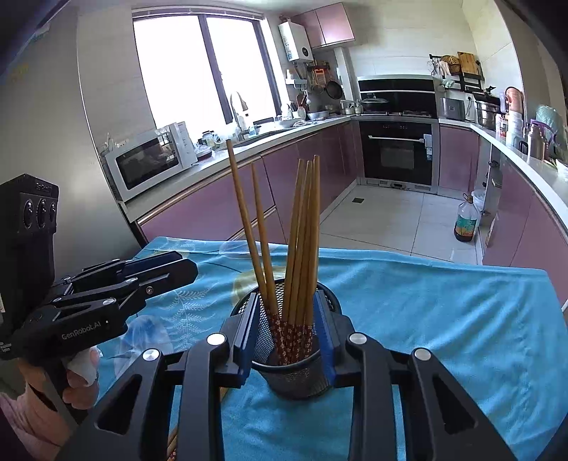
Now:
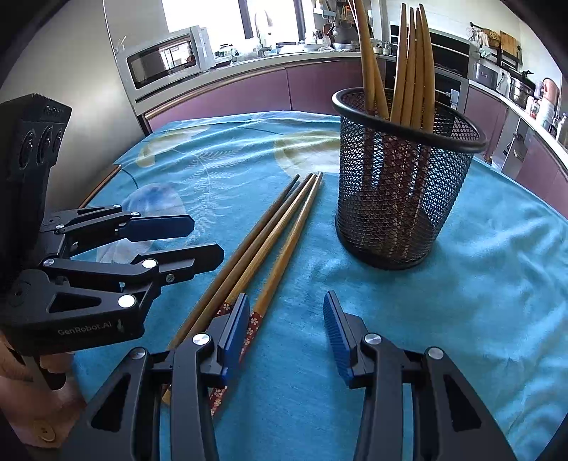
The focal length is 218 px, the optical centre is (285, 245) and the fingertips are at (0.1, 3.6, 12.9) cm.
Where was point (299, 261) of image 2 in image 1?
[239, 392]
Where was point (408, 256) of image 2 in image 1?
[310, 391]
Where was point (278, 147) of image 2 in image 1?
[235, 290]
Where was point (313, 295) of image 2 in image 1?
[246, 415]
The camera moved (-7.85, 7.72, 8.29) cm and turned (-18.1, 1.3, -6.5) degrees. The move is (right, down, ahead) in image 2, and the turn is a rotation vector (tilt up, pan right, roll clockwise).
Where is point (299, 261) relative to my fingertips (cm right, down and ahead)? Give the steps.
Match in image 1: (239, 392)
Lens distortion: too large to triangulate
Depth: about 15.1 cm
Right of the camera = (x - centre x) * depth / focal length = (299 - 285) * 15.1 / 218 = 1.0 cm
Down from the camera = (y - centre y) * depth / focal length = (261 - 245) * 15.1 / 218 = 1.1 cm
From the fingertips = (right, down, depth) - fingertips = (1.0, 1.1, 15.1) - (0.1, 3.6, 12.9) = (0.9, -2.5, 2.2) cm
Would the fingertips close on that exact spot? no
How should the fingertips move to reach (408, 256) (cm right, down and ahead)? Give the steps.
Match in image 1: (310, 391)
Lens distortion: too large to triangulate
Depth: about 12.7 cm
Right of the camera: about 8.1 cm
Down from the camera: about 0.7 cm
From the fingertips = (right, down, depth) - fingertips = (8.1, 0.7, 12.7) - (0.1, 3.6, 12.9) = (8.0, -2.9, -0.2) cm
Would the fingertips close on that exact spot? no
